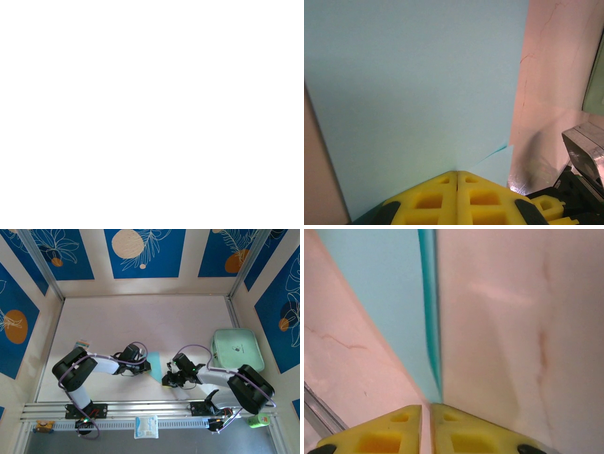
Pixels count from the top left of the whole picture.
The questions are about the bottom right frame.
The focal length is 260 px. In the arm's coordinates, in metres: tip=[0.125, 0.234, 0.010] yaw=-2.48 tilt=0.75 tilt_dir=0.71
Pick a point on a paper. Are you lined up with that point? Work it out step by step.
Paper: at (379, 253)
Going straight down, the gripper lands at: (433, 412)
Gap right in the picture ≈ -0.023 m
Gap up in the picture ≈ 0.055 m
Picture right, in the arm's axes = (cos(yaw), sin(yaw)) = (cos(-2.48), sin(-2.48)) = (-0.789, -0.614)
Picture up, in the arm's axes = (-sin(yaw), cos(yaw)) = (0.614, -0.789)
Move = gap right * picture right + gap up * picture up = -0.023 * (-0.789, -0.614) + 0.055 * (0.614, -0.789) = (0.052, -0.029) m
Goal = tip + move = (0.125, 0.234) + (0.052, -0.029) = (0.177, 0.205) m
Length of the move = sqrt(0.052^2 + (-0.029)^2) = 0.060 m
Lined up (within 0.02 m)? 0.060 >= 0.02, so no
